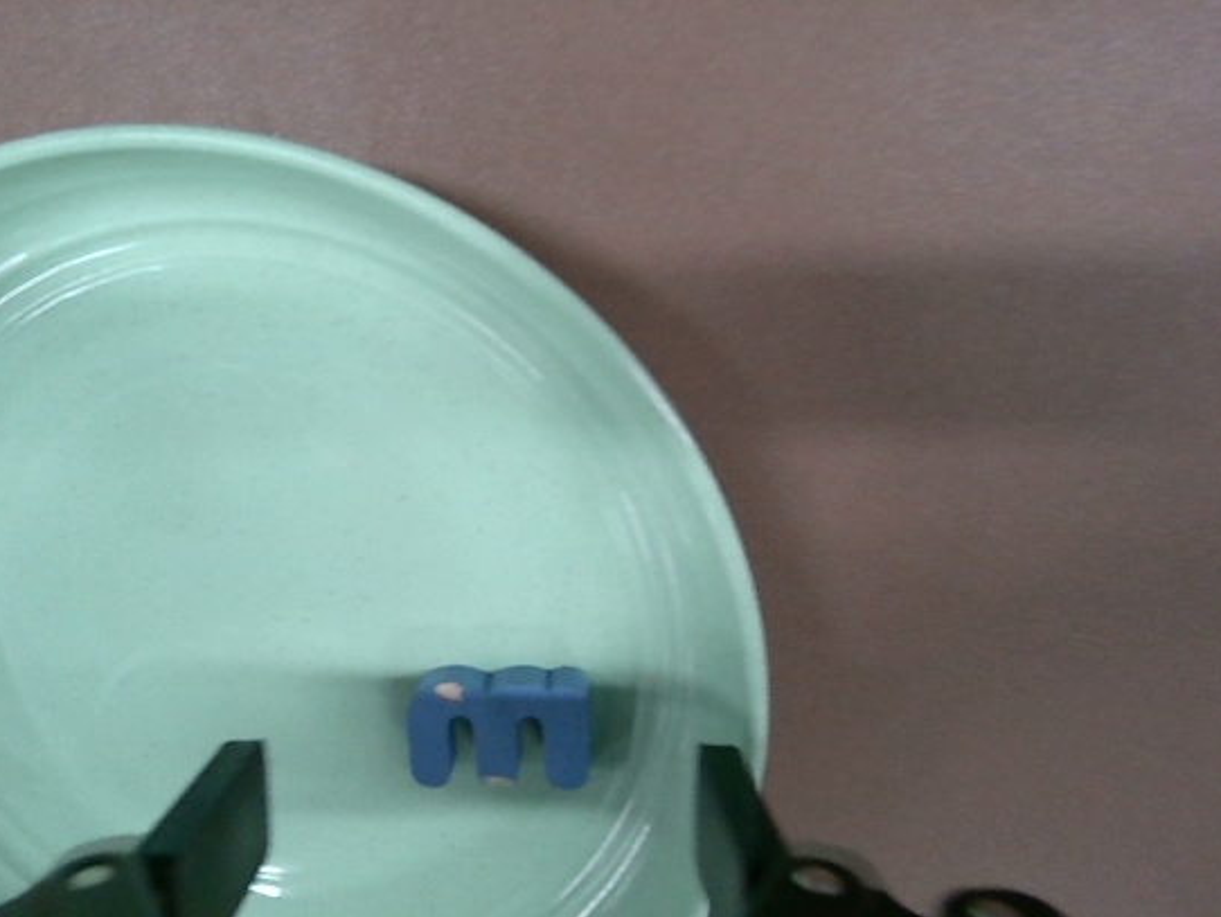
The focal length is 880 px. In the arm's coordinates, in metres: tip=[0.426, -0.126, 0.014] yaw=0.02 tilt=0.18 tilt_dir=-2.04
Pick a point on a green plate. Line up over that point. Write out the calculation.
Green plate: at (75, 377)
Spot straight below the gripper: (485, 782)
Error right in the image ≈ -0.076 m
Error up in the image ≈ 0.080 m
Image right, in the arm's axes = (cos(yaw), sin(yaw)) = (cos(0.02), sin(0.02)) = (1.000, 0.020)
Image up, in the arm's axes = (-sin(yaw), cos(yaw)) = (-0.020, 1.000)
Move = error right * image right + error up * image up = -0.076 * (1.000, 0.020) + 0.080 * (-0.020, 1.000) = (-0.078, 0.078) m
New position = tip + move = (0.426, -0.126) + (-0.078, 0.078) = (0.348, -0.048) m
Distance to move = sqrt((-0.078)^2 + 0.078^2) = 0.110 m
Lined up already (within 0.02 m)? 0.110 >= 0.02, so no
